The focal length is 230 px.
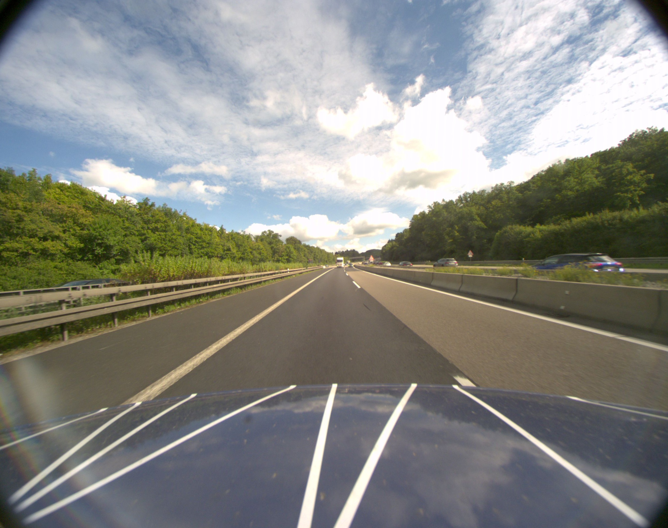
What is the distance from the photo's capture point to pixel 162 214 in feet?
115

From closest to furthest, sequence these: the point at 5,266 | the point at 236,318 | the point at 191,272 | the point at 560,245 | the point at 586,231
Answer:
the point at 236,318 → the point at 191,272 → the point at 5,266 → the point at 586,231 → the point at 560,245

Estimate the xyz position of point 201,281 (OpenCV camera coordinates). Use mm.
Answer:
(-6748, 740, 11876)

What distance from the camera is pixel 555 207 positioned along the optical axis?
72.8 meters

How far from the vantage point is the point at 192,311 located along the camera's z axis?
32.8 feet

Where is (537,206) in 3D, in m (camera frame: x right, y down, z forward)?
(68.73, -20.20, 79.61)

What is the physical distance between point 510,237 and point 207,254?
62078mm

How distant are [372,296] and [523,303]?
20.1 feet

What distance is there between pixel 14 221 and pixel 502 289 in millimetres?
31990

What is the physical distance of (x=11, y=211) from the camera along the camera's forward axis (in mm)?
19919

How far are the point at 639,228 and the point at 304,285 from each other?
40.2 meters

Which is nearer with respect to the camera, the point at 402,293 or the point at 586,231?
the point at 402,293

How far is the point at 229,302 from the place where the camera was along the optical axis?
11568 mm

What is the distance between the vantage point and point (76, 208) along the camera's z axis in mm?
23741

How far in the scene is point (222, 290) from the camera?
13328 millimetres

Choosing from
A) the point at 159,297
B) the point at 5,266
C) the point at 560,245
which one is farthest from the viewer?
the point at 560,245

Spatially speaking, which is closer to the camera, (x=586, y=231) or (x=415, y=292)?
(x=415, y=292)

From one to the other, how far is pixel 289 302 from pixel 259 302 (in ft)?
4.87

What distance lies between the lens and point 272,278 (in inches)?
927

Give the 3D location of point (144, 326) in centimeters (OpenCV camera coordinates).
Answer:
(-608, 191, 748)

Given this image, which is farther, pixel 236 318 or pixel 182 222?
pixel 182 222

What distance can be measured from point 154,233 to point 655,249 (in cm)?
6295

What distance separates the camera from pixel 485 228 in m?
79.7
